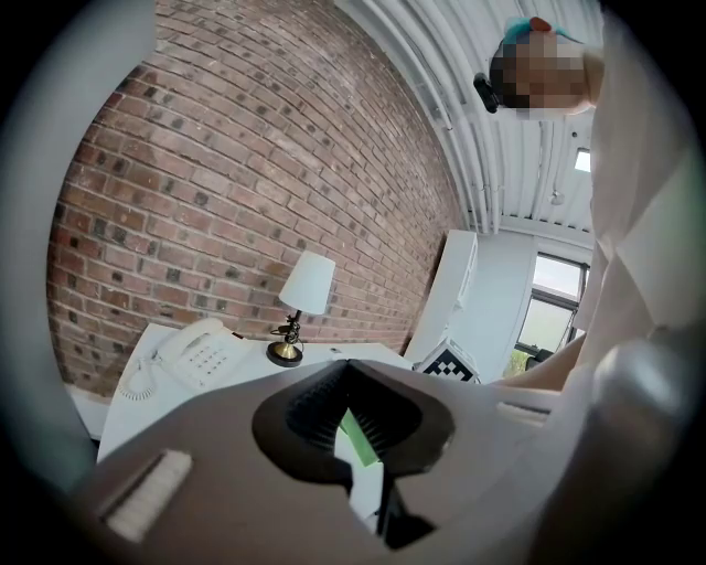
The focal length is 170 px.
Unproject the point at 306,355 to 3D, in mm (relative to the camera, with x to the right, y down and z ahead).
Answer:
(-176, 303, 614)

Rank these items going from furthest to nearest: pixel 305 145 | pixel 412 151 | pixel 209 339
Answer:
pixel 412 151
pixel 305 145
pixel 209 339

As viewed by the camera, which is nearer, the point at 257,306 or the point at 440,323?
the point at 257,306

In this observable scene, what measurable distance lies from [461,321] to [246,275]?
2768 mm

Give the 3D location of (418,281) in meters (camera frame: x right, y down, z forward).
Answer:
(0.609, 0.021, 1.422)

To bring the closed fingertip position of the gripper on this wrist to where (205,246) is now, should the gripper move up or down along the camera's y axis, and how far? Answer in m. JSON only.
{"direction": "up", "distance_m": 0.152}

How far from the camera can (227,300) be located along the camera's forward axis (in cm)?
47.8

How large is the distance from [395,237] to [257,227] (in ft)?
2.59

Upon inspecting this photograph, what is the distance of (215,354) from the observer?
324 mm

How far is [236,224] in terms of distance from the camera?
1.459 ft

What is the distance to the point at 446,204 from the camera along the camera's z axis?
59.15 inches

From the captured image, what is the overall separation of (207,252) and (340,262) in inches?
20.56

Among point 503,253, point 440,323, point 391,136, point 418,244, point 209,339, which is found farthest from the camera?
point 503,253

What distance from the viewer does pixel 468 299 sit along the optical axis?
225.5 cm

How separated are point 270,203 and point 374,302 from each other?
0.79 metres

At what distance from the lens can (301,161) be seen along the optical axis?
0.52 meters

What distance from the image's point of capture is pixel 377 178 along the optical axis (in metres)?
0.78

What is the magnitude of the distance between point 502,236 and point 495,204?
916 mm

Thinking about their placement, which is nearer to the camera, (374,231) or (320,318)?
(320,318)

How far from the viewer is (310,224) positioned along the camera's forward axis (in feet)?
2.02

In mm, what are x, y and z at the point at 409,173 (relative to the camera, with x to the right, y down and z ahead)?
(395, -705, 962)

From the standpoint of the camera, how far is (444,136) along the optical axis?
1.14 meters

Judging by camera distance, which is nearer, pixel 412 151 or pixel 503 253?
pixel 412 151

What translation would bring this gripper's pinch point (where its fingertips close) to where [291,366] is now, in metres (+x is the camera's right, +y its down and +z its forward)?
(-0.204, 0.239, 0.391)

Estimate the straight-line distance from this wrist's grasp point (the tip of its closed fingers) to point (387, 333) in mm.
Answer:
1260

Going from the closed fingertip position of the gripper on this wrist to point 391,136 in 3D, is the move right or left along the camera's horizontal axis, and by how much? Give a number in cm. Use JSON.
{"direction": "right", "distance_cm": 22.6}

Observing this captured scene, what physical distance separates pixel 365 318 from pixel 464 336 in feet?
6.89
